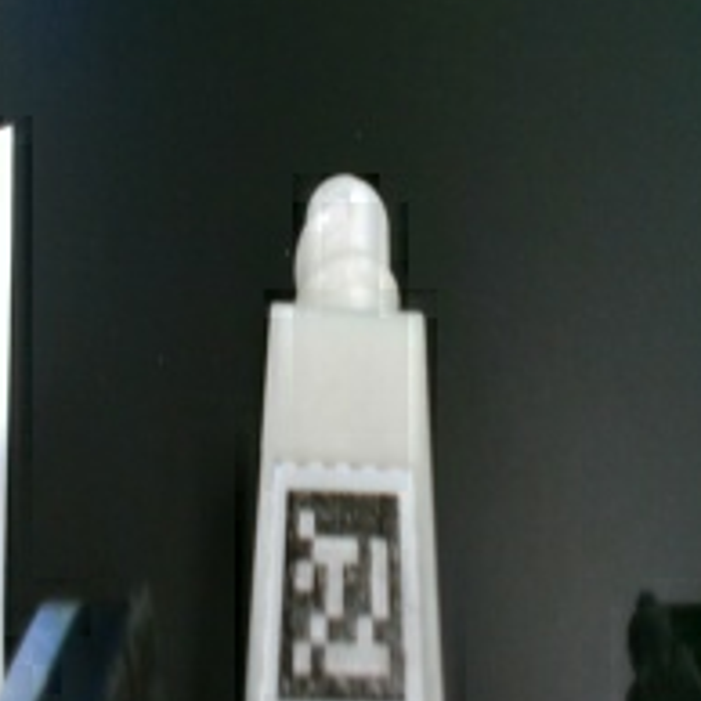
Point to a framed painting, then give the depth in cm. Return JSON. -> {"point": null, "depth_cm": null}
Please report the distance between the lens and the leg at [345, 486]. Report lengths in cm. Return JSON. -> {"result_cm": 9.9}
is there a black table here
Return JSON. -> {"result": true}
